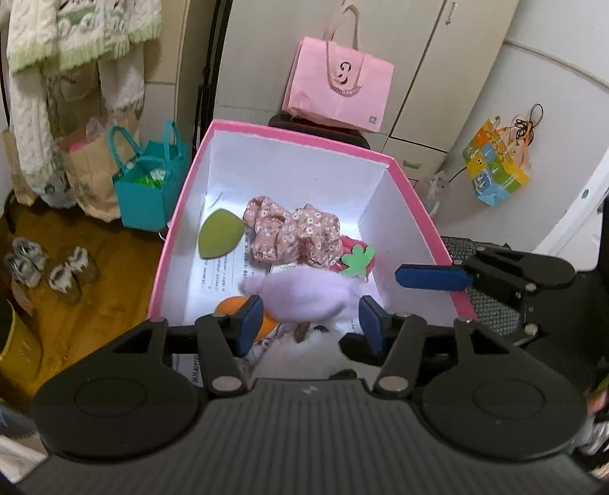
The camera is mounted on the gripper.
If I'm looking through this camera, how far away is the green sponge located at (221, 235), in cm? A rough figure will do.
26 cm
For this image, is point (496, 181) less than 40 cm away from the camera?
no
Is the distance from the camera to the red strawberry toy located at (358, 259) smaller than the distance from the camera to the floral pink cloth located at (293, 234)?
no
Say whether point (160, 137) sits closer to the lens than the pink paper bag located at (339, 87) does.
no
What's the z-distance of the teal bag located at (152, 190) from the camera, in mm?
740 mm
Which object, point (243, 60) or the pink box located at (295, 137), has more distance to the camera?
point (243, 60)
